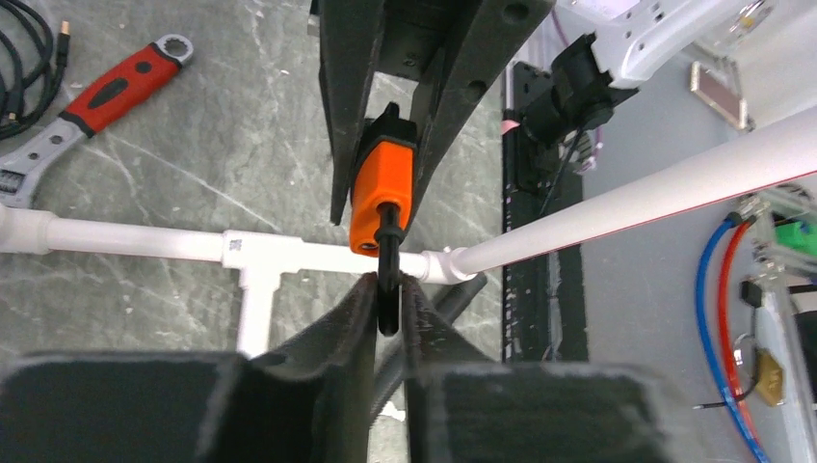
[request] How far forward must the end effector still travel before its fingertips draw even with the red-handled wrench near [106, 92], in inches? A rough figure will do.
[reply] 9 inches
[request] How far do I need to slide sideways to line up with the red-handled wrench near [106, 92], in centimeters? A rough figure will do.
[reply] left by 26 centimeters
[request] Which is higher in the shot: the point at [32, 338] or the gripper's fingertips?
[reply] the gripper's fingertips
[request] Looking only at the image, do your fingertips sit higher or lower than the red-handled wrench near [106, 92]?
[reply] lower
